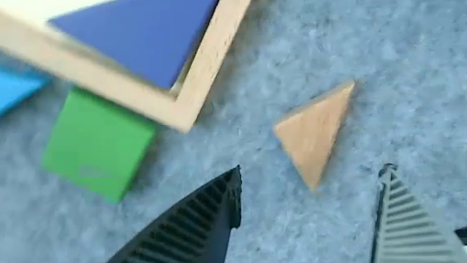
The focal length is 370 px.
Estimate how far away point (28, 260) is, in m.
0.182
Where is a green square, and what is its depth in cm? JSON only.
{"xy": [99, 142], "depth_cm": 14.5}
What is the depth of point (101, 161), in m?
0.148
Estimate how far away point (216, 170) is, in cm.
15.9
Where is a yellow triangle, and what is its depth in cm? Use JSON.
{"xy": [308, 131], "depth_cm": 14.1}
